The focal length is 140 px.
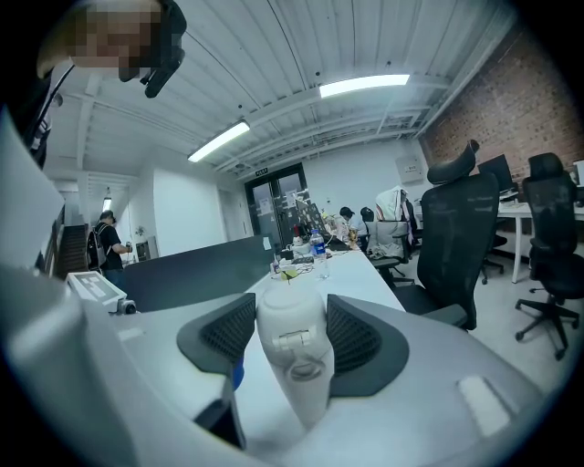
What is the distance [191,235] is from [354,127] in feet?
12.764

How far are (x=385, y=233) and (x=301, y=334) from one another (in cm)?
179.6

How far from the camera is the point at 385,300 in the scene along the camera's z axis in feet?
1.077

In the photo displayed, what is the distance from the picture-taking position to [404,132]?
222.6 centimetres

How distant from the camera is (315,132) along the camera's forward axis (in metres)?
2.305

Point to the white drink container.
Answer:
[294,357]

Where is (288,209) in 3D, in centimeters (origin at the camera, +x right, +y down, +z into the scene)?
(-8.7, -54.3, 376.6)

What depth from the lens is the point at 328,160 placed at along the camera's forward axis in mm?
3182

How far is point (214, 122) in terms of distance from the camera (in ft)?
5.612

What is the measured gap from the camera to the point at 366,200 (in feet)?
9.703

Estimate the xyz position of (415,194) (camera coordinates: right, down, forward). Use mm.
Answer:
(2840, -789, 2514)

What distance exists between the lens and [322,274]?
600 mm

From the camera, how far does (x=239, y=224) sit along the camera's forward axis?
365.2 cm

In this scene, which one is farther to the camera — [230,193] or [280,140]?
[230,193]

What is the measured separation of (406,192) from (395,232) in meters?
0.504

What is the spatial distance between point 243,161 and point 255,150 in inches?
18.58

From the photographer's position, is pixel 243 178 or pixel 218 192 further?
pixel 243 178
